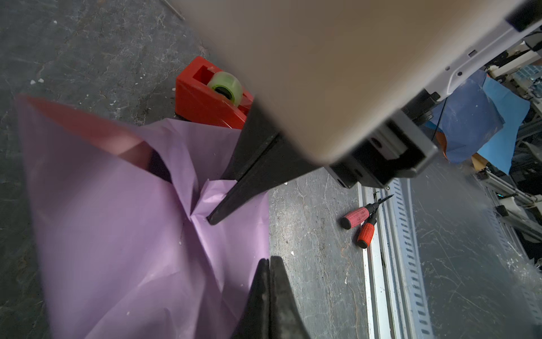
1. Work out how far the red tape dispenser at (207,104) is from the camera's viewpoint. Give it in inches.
9.9 inches.
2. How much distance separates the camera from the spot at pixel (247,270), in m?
0.105 meters.
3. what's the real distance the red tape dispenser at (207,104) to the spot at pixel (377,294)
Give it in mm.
359 millimeters.
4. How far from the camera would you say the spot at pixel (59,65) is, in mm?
248 millimeters.
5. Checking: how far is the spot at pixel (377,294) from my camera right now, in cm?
28.7 centimeters.
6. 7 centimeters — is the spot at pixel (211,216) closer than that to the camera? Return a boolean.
False
